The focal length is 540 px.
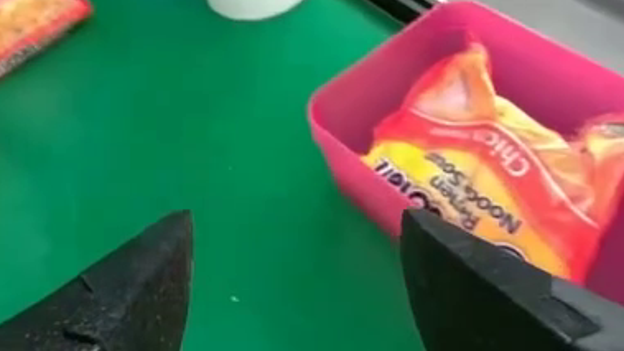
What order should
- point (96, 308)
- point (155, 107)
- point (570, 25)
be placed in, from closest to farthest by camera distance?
point (96, 308), point (155, 107), point (570, 25)

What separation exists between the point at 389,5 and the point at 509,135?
0.638 feet

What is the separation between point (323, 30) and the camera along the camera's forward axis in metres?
0.42

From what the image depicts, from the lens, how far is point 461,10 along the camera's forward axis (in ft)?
1.05

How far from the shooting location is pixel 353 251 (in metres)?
0.31

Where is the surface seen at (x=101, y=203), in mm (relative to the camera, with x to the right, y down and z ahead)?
(-143, 19, 352)

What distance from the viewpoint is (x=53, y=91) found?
425mm

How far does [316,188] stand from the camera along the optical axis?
340 millimetres

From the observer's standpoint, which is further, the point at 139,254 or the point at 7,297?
the point at 7,297

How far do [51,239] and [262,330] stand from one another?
0.517 feet

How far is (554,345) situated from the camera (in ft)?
0.22

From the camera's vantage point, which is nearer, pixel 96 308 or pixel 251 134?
pixel 96 308

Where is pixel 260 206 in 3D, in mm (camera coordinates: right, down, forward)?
(-33, 19, 336)

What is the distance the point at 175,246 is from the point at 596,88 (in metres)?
0.27

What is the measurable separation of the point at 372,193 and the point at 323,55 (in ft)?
0.53

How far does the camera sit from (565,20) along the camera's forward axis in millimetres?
1537

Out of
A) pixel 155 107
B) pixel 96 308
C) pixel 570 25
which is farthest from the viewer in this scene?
pixel 570 25

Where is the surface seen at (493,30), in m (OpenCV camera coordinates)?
(0.103, -0.083, 0.314)

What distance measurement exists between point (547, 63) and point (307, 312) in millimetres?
187

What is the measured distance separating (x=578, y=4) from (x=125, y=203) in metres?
1.58

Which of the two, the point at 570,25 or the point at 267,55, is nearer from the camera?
the point at 267,55

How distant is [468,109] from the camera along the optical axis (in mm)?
295

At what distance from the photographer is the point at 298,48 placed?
1.363 ft
